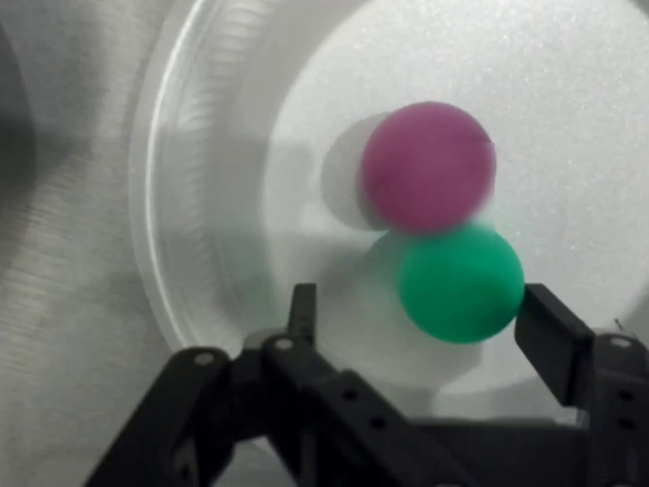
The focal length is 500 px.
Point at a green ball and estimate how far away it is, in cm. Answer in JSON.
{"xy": [462, 291], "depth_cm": 15.3}
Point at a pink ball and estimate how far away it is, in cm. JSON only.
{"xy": [428, 166], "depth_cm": 13.9}
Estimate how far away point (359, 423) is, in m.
0.09
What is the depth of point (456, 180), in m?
0.14
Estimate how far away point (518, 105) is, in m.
0.17
